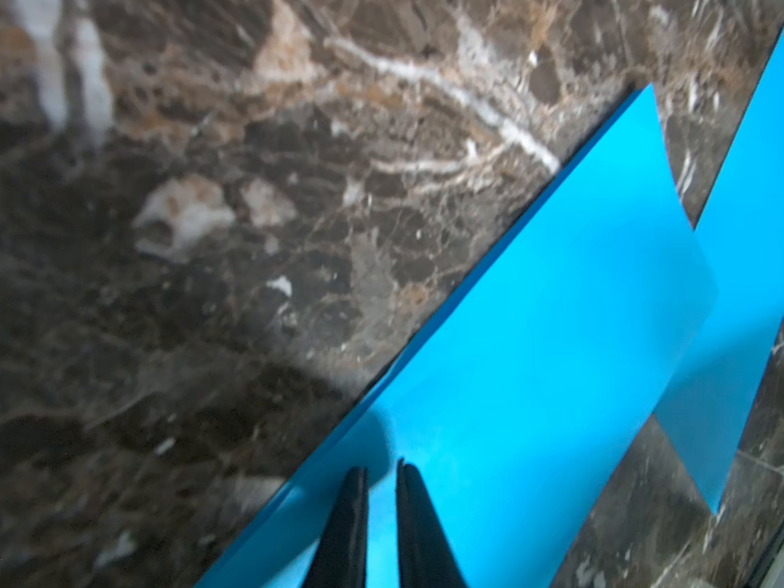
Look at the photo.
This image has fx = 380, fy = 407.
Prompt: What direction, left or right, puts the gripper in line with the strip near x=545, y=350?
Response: right

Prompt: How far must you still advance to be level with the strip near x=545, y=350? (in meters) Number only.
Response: 0.042

